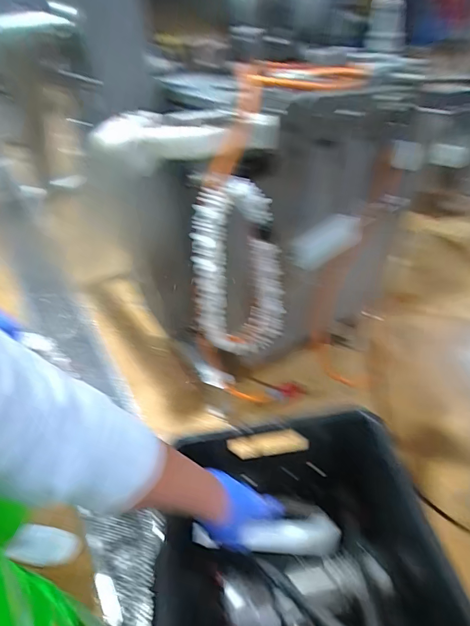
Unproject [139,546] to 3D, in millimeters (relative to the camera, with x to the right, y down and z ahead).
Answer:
(-294, 717, 1218)

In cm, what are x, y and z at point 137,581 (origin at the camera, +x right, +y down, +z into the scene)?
(-28.2, 78.1, 115.3)

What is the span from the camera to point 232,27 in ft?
3.418

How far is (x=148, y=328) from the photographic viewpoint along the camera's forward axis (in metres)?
1.939

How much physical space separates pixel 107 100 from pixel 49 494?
122.7cm

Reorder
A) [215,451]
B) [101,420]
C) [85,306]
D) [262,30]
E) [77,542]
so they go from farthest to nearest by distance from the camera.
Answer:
[85,306]
[77,542]
[262,30]
[215,451]
[101,420]

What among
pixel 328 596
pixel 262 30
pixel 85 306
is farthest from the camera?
pixel 85 306

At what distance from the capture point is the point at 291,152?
105.0cm

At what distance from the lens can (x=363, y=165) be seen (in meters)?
1.109

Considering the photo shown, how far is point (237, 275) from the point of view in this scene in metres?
1.005

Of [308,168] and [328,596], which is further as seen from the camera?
[308,168]

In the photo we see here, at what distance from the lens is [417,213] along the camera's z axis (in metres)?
2.642

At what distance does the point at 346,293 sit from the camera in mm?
1473

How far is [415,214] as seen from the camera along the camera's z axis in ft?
8.665

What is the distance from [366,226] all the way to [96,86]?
910 millimetres

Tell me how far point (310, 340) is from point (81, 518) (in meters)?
1.088

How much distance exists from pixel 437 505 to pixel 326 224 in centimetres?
94.9

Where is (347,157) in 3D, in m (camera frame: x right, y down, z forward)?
(0.302, -0.419, 1.067)

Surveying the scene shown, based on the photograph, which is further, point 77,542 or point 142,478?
point 77,542

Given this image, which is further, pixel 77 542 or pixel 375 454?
pixel 77 542

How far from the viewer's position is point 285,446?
0.662 m

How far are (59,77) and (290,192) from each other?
80.3cm

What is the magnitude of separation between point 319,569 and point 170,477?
32.3 centimetres
